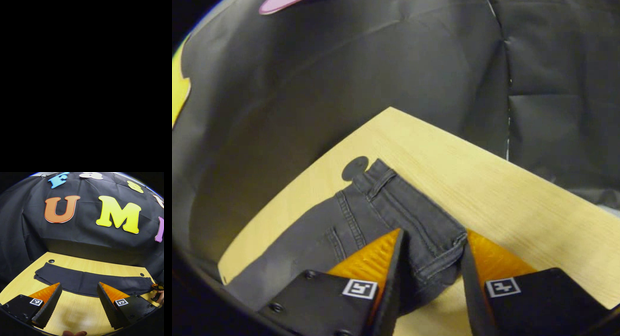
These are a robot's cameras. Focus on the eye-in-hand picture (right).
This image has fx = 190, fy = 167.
Query: What depth would a depth sensor at the camera report for the jeans at (381, 222)? Use millimetres. Roughly is fine.
Result: Somewhere near 173 mm.
Query: how far is it the table at (523, 203) to the surface at (344, 48)
Use millimetres. Roughly is fine.
Result: The distance is about 414 mm.
Query: Depth estimate for the table at (523, 203), please. Use millimetres. Roughly is fine.
Result: Its depth is about 129 mm.
Query: the surface at (344, 48) further than 180 mm from cam
Write 1 for yes and 0 for no.
Result: 1
